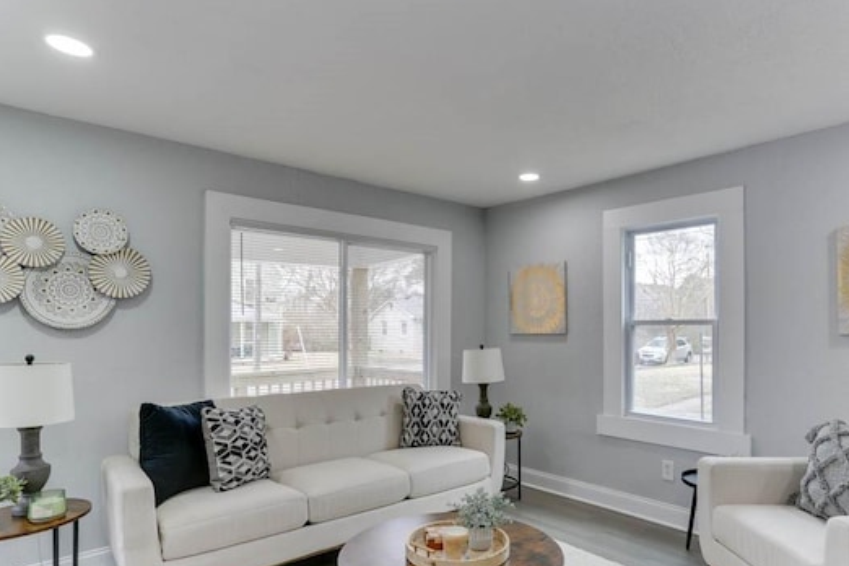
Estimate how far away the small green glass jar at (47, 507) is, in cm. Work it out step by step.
Edges: (27, 507), (67, 507)
Real size ≈ 17.1 cm
Size in the image = 67 - 27 = 40 px
Focal length ≈ 540 px
Depth = focal length · real size / size in the image = 540 · 17.1 / 40 = 230.8 cm
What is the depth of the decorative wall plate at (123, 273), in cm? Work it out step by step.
Edges: (87, 273), (152, 273)
Real size ≈ 35.6 cm
Size in the image = 152 - 87 = 65 px
Depth = focal length · real size / size in the image = 540 · 35.6 / 65 = 295.8 cm
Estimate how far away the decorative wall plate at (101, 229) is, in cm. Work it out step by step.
Edges: (72, 233), (129, 233)
Real size ≈ 31.0 cm
Size in the image = 129 - 72 = 57 px
Depth = focal length · real size / size in the image = 540 · 31.0 / 57 = 293.7 cm
